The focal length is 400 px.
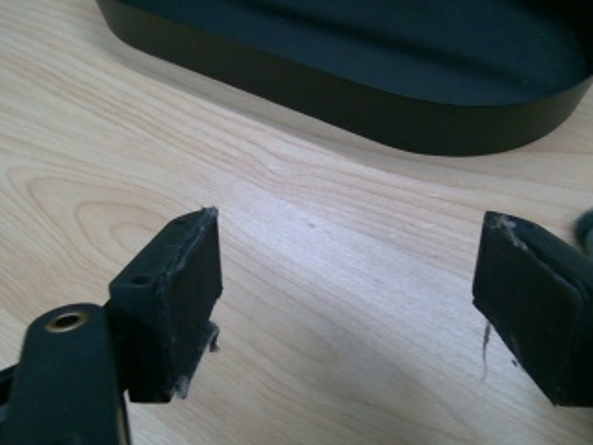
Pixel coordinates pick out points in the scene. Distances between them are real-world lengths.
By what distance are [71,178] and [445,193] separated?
164 millimetres

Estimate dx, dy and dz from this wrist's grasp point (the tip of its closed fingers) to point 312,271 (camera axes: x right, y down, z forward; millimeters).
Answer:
(-8, 12, 39)

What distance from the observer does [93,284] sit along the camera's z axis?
15.5cm

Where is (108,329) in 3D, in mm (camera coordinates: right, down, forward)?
(-30, 17, 65)

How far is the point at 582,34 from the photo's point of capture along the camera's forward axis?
202 mm

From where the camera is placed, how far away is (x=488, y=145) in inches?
6.65

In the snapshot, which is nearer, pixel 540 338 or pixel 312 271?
pixel 540 338

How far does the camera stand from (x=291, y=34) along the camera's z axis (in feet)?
0.747

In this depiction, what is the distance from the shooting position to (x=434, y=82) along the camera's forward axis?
0.655ft

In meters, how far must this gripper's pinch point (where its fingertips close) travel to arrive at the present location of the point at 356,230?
0.048

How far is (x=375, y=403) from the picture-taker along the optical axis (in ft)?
0.411

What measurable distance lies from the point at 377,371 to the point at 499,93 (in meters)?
0.147

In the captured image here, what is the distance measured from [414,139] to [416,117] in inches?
0.49

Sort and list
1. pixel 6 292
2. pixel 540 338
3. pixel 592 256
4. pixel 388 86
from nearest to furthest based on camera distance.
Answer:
1. pixel 540 338
2. pixel 592 256
3. pixel 6 292
4. pixel 388 86

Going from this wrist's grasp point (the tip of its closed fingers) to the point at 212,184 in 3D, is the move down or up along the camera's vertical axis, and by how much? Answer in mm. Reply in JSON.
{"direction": "up", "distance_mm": 23}

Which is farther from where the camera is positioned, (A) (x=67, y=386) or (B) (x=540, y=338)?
(B) (x=540, y=338)

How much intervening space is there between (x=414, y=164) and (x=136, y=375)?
0.141 m

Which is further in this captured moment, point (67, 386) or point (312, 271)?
point (312, 271)

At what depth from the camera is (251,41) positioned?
0.743 ft

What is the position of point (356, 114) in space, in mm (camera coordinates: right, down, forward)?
(27, -48, 176)

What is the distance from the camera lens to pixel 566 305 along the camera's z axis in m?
0.067

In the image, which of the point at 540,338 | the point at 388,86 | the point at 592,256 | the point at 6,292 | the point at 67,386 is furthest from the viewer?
the point at 388,86

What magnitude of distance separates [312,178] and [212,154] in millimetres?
48

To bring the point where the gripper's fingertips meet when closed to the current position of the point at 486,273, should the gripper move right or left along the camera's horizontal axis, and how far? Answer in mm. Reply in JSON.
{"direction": "right", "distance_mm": 30}

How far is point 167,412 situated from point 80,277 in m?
0.064

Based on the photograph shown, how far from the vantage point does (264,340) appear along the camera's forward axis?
0.139 metres

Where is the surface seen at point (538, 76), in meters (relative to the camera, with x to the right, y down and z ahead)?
(0.122, -0.073, 0.196)
